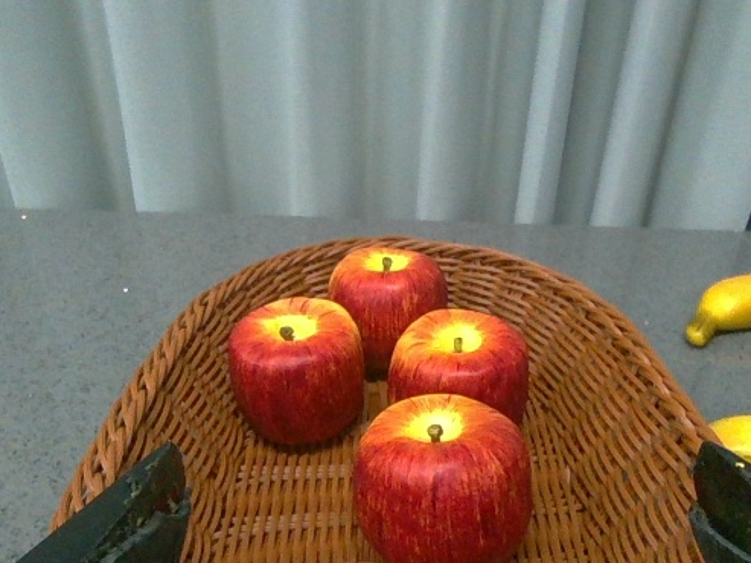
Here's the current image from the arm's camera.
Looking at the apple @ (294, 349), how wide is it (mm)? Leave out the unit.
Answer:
64
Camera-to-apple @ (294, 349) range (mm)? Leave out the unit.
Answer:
280
